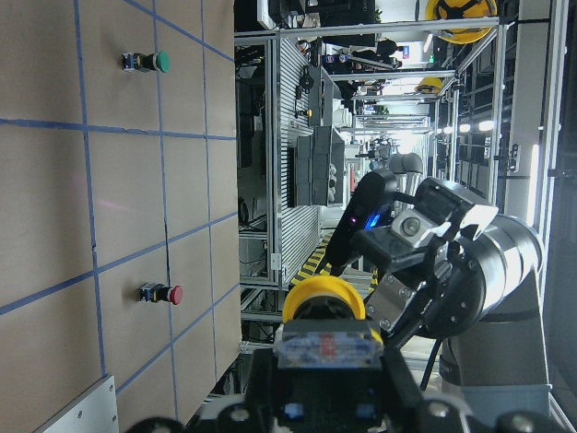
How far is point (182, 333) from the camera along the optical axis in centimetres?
105.9

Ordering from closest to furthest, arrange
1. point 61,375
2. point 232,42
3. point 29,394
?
point 29,394 < point 61,375 < point 232,42

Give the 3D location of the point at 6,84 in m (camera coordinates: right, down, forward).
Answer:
(-0.354, -0.166, 0.545)

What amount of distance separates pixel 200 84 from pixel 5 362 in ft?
2.482

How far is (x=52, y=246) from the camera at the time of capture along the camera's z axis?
2.075ft

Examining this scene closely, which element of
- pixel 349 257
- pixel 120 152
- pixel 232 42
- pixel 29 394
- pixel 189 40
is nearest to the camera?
pixel 349 257

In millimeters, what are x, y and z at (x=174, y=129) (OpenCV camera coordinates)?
(-256, -196, 976)

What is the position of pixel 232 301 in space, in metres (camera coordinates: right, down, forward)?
(-0.180, 0.276, 1.393)

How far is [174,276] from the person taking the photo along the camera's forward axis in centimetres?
100.8

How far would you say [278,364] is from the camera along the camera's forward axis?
144 mm

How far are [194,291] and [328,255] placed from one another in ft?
2.670

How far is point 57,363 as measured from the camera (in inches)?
25.71

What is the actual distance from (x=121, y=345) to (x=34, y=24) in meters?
0.551

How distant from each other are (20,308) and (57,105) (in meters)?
0.290

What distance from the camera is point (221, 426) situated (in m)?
0.111

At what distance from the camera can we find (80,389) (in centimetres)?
70.5

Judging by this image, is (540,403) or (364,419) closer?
(364,419)

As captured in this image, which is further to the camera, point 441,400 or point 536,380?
point 536,380

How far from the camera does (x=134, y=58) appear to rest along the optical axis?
784 mm

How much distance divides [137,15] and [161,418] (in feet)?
2.825

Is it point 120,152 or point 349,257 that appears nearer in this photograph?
point 349,257

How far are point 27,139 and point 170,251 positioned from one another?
44.6cm

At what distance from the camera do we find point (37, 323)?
61.1cm
